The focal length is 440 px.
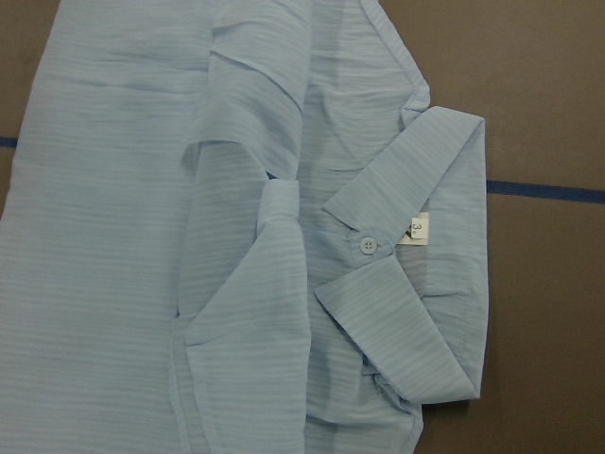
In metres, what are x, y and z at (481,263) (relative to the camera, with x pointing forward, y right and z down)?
(0.303, 0.123, 0.026)

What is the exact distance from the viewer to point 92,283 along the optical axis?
0.335 m

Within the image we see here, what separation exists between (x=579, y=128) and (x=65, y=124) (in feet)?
1.355

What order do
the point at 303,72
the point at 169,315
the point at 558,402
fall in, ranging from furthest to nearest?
the point at 303,72 → the point at 169,315 → the point at 558,402

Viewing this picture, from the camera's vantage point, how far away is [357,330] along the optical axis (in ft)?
0.982

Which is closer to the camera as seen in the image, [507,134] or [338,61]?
[507,134]

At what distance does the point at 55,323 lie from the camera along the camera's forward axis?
329mm

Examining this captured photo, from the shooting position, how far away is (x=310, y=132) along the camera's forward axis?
0.354 metres

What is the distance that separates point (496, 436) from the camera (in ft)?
0.897

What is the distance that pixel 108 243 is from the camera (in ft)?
1.124

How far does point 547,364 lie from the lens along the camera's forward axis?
28.1cm

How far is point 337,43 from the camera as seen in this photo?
0.376 m

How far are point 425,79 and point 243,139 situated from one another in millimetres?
155

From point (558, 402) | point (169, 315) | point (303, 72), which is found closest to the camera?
point (558, 402)

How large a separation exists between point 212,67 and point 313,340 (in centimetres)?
23.8

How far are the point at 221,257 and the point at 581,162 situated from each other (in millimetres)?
271

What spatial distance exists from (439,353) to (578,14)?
293 mm

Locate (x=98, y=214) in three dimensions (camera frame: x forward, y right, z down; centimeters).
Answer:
(35.1, -16.4, -0.9)

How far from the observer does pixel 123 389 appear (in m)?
0.309

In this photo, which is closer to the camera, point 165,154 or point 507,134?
point 507,134

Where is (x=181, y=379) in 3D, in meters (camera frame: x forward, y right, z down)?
(0.306, -0.086, 0.108)

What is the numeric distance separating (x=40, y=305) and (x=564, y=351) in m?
0.375

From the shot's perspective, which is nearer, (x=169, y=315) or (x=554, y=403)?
(x=554, y=403)
